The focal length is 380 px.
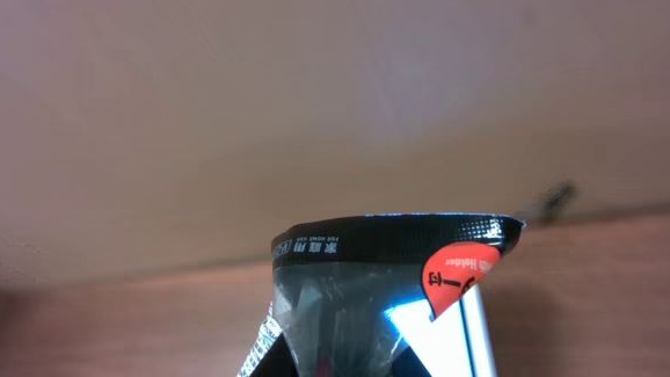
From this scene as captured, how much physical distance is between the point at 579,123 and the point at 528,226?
114 millimetres

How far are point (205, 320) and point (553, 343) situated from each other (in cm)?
34.9

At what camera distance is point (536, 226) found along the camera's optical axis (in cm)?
32.6

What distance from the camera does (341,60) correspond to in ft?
0.755

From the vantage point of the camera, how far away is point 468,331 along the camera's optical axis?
23.2cm

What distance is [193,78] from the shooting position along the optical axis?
255 mm

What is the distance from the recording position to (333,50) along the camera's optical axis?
225mm

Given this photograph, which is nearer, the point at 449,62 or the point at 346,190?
the point at 449,62

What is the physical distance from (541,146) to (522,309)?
0.129 m

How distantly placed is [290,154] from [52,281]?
21.20 inches

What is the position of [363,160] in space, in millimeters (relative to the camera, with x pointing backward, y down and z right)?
(-303, -22, 23)

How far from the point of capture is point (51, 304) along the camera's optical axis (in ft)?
1.908

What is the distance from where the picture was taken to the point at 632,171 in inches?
10.84

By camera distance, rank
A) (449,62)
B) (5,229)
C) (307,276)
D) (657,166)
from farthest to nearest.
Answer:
1. (5,229)
2. (657,166)
3. (449,62)
4. (307,276)

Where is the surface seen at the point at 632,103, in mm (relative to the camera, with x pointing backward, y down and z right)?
(-228, -53, 185)

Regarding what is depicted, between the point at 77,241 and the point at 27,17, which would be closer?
the point at 27,17

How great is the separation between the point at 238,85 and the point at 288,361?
220 mm

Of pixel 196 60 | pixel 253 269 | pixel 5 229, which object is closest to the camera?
pixel 196 60

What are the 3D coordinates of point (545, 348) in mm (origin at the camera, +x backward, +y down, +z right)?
(-271, 118, 156)

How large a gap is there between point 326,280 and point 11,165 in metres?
0.427

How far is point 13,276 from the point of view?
0.625 meters

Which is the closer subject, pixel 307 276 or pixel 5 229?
pixel 307 276

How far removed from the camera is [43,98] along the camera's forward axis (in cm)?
28.7
